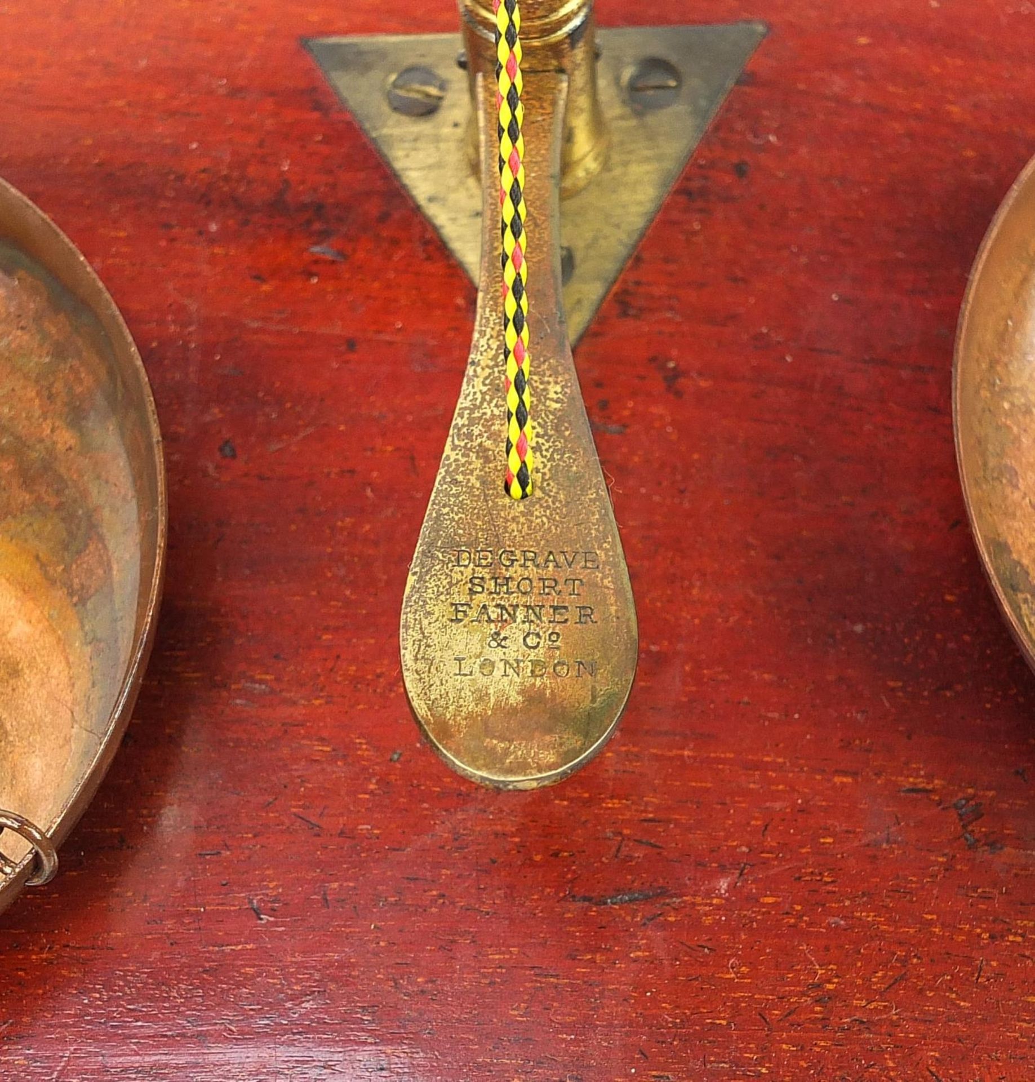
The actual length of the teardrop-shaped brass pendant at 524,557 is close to 86 mm.
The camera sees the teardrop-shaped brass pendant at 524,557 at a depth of 222 mm.
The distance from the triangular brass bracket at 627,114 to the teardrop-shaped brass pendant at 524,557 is 81 mm.
